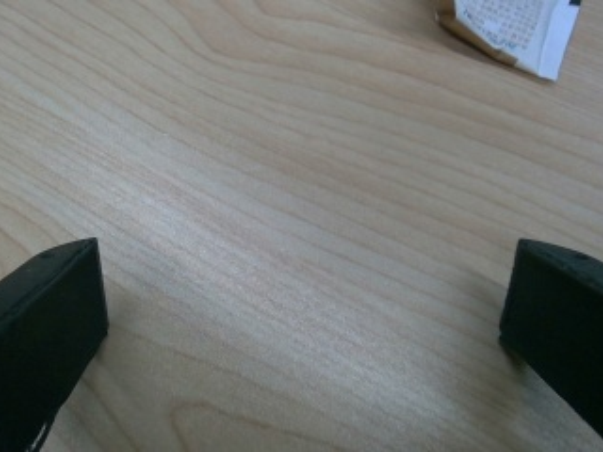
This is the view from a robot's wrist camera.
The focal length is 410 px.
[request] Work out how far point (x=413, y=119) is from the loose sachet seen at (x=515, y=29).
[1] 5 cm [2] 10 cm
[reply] 1
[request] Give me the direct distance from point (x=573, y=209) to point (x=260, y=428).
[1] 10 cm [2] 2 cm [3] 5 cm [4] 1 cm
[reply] 1
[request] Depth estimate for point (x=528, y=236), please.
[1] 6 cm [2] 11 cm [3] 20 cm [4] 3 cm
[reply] 2
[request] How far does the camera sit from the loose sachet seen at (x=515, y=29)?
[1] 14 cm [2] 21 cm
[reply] 1
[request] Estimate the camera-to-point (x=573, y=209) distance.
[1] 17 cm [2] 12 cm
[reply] 2
